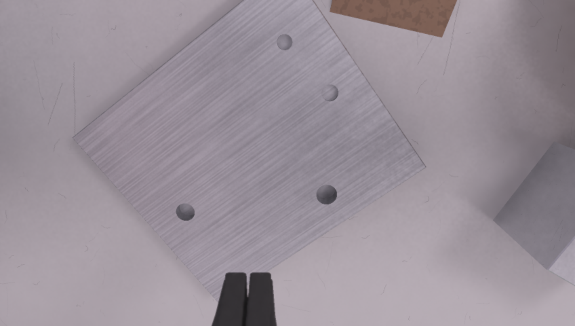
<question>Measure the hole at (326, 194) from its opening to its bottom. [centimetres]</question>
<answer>0.9</answer>
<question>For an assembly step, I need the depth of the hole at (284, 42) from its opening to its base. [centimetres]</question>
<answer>0.5</answer>
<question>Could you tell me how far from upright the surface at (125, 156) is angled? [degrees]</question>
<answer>90</answer>
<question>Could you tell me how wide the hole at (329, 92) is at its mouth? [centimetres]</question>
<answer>0.8</answer>
